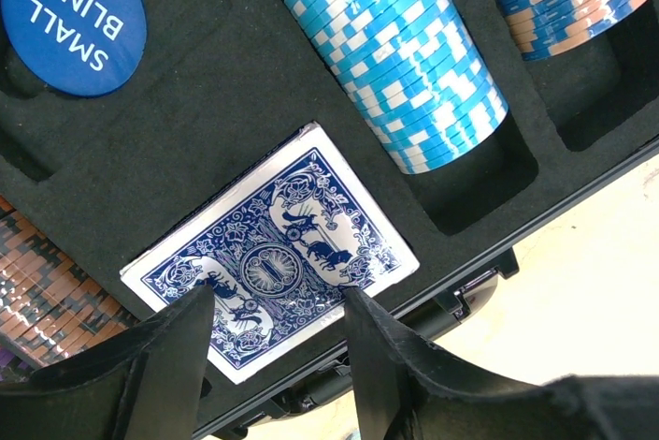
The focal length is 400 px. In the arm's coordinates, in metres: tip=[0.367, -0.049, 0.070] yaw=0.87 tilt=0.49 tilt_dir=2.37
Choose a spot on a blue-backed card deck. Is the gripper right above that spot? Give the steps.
Blue-backed card deck: pixel (292, 239)
Where the gripper would land: (278, 290)
Gap right in the picture ≈ 0.005 m
Gap up in the picture ≈ 0.021 m
Picture right, in the arm's axes = (cos(yaw), sin(yaw)) = (cos(0.87), sin(0.87)) = (0.645, 0.764)
Picture up, in the arm's axes = (-sin(yaw), cos(yaw)) = (-0.764, 0.645)
Move = gap right · picture right + gap up · picture up = 0.005 · (0.645, 0.764) + 0.021 · (-0.764, 0.645) = (-0.013, 0.017) m
New position = tip + move = (0.367, -0.049) + (-0.013, 0.017) = (0.354, -0.032) m
Distance to move = √((-0.013)² + 0.017²) = 0.021 m
Lined up (within 0.02 m)? 0.021 ≥ 0.02, so no
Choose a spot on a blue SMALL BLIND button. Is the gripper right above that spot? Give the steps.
Blue SMALL BLIND button: pixel (77, 37)
Where the gripper would land: (278, 290)
Gap right in the picture ≈ -0.069 m
Gap up in the picture ≈ 0.086 m
Picture right, in the arm's axes = (cos(yaw), sin(yaw)) = (cos(0.87), sin(0.87)) = (0.645, 0.764)
Picture up, in the arm's axes = (-sin(yaw), cos(yaw)) = (-0.764, 0.645)
Move = gap right · picture right + gap up · picture up = -0.069 · (0.645, 0.764) + 0.086 · (-0.764, 0.645) = (-0.110, 0.003) m
New position = tip + move = (0.367, -0.049) + (-0.110, 0.003) = (0.257, -0.046) m
Distance to move = √((-0.110)² + 0.003²) = 0.110 m
Lined up (within 0.02 m)? 0.110 ≥ 0.02, so no
